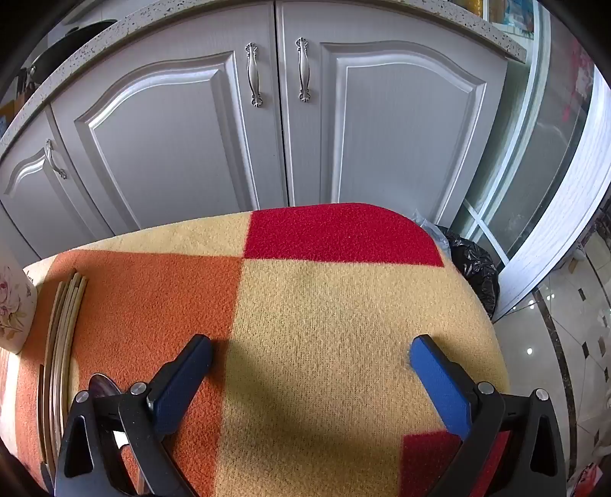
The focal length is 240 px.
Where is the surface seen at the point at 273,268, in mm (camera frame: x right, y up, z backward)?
(-20, 2, -137)

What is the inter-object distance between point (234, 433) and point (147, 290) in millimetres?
104

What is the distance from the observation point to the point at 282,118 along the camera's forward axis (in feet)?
1.030

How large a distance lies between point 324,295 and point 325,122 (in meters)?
0.325

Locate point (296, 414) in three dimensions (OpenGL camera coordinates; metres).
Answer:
(-0.005, -0.063, -0.090)

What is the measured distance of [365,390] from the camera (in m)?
0.096

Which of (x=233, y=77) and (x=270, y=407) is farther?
(x=233, y=77)

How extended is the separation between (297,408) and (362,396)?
0.030 m

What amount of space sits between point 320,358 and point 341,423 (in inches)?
1.30

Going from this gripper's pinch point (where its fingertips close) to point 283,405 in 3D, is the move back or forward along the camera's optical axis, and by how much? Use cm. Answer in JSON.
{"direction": "back", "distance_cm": 3.6}

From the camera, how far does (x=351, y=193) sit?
45.5cm

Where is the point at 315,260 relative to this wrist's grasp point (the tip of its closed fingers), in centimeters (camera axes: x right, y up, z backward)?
(0.4, 4.3, -1.0)

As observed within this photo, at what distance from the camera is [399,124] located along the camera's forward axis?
0.332 meters

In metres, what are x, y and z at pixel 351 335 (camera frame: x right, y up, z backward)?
(0.022, -0.032, -0.112)

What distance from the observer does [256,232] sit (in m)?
0.153

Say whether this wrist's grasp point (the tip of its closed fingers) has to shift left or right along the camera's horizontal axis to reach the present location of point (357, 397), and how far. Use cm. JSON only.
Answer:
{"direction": "right", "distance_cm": 2.1}

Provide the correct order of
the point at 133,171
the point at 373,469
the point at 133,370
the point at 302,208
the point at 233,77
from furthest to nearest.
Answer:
1. the point at 133,171
2. the point at 233,77
3. the point at 302,208
4. the point at 133,370
5. the point at 373,469

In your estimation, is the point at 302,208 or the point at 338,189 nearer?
the point at 302,208

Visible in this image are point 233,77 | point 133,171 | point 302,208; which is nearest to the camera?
point 302,208

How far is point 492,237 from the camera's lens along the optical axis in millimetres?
457

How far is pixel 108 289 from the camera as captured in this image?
12.9 centimetres

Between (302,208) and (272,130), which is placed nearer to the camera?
(302,208)

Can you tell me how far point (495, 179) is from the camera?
1.319 ft

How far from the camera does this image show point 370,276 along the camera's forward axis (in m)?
0.132

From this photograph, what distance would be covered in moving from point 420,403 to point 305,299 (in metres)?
0.080

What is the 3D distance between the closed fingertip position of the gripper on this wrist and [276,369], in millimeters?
32

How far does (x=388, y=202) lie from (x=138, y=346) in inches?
19.98
